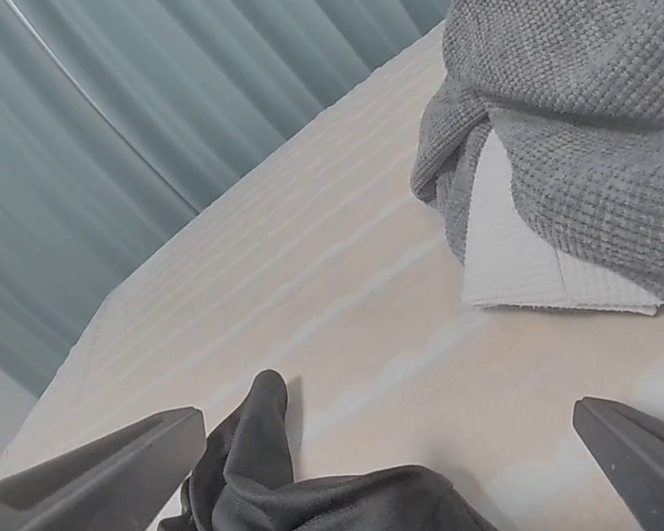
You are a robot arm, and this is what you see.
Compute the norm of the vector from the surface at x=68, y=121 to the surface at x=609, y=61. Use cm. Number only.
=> 163.9
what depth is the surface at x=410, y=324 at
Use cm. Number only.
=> 20.4
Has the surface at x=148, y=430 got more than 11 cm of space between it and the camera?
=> no
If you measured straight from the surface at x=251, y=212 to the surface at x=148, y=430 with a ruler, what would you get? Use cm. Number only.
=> 59.9
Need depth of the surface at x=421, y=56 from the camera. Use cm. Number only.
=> 68.2
